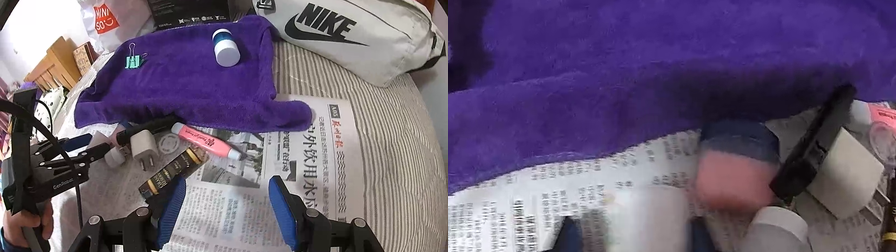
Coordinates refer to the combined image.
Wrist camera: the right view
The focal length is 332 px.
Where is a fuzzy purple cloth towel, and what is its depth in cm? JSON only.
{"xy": [665, 37], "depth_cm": 17.9}
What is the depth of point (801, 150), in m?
0.118
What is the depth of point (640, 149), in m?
0.149
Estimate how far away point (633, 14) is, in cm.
18.9
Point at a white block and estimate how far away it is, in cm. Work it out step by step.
Pixel: (649, 234)
Edges: (604, 236), (688, 232)
Size in pixels = sqrt((688 - 604)^2 + (236 - 232)^2) = 84 px
Actual size ≈ 2.8 cm
Depth = focal length * actual size / size in pixels = 332 * 2.8 / 84 = 11.1 cm
